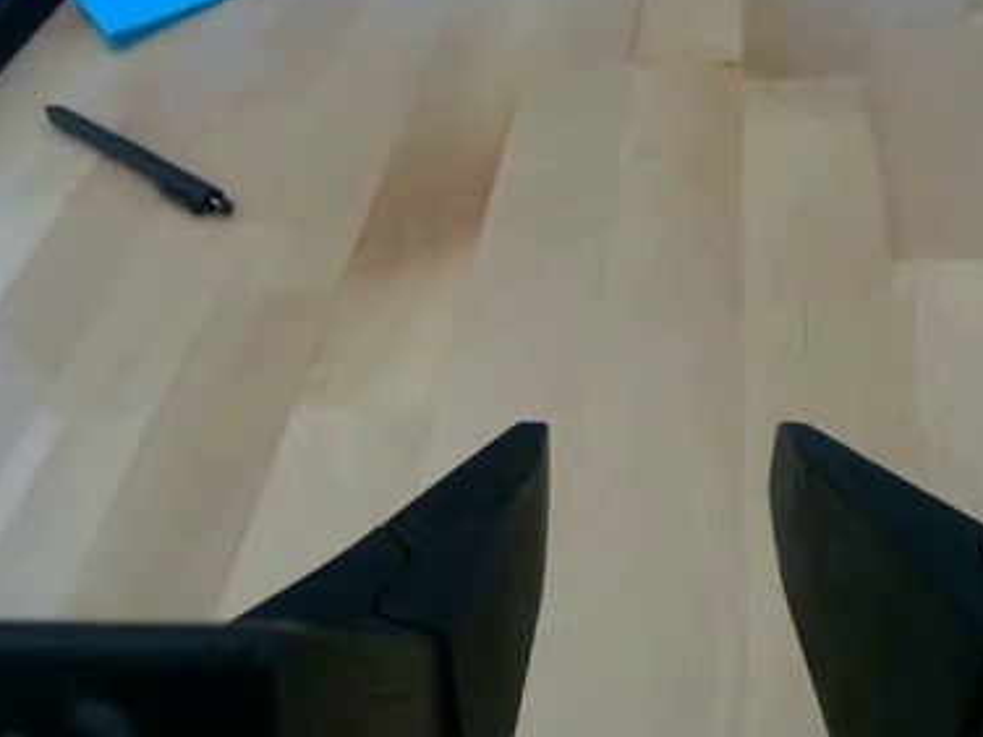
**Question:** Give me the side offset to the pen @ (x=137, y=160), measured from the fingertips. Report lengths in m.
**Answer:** 0.201 m left.

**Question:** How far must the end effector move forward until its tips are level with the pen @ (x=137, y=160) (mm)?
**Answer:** 260 mm.

